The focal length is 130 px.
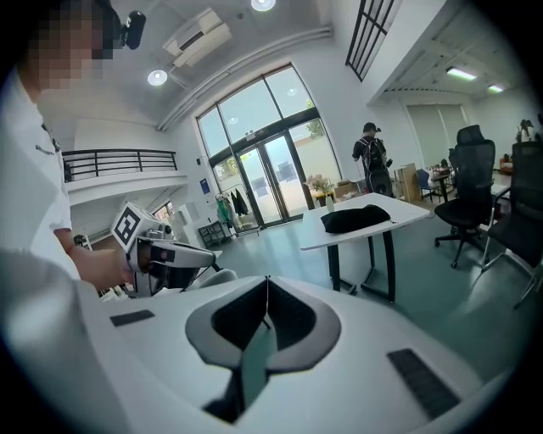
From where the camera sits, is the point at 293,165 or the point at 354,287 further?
the point at 293,165

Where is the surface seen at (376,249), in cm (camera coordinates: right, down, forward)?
(131.2, 46.3, 127.5)

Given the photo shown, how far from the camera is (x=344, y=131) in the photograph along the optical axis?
2.493 meters

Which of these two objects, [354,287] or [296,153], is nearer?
[354,287]

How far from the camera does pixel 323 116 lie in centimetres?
254.6

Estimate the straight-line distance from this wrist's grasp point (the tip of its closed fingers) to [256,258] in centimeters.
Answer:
238.8

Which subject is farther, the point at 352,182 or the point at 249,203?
the point at 249,203

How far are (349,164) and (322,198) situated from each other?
3.446ft

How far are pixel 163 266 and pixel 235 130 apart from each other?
4221 millimetres

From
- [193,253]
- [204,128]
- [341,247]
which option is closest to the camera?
[193,253]

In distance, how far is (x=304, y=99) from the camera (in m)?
2.749

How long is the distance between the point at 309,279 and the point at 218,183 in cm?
379.1

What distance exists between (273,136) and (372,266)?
139.58 inches

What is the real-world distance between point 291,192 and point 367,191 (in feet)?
6.293

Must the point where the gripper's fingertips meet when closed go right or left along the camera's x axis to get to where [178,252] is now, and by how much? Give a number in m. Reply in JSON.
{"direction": "left", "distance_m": 0.134}

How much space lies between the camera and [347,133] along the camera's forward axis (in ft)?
8.154

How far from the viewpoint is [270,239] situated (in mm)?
3047

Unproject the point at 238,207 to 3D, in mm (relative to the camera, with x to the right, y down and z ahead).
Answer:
(-854, -136, 3487)

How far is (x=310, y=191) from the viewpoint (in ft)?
10.946

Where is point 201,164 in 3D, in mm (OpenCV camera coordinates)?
(-2164, -1505, 3658)

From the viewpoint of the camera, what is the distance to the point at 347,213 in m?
0.644

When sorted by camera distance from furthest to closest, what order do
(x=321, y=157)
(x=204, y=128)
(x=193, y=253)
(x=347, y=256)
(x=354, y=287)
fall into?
(x=204, y=128)
(x=321, y=157)
(x=347, y=256)
(x=354, y=287)
(x=193, y=253)

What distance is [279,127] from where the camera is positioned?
3.092 m

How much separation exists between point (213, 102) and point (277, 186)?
3.576 m

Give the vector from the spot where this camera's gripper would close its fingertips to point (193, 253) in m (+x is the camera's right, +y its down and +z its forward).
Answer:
(-0.111, 0.011, 0.071)

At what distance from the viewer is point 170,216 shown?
3.999m

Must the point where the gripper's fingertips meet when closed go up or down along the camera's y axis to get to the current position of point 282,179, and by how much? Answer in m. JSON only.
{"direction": "up", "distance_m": 0.971}
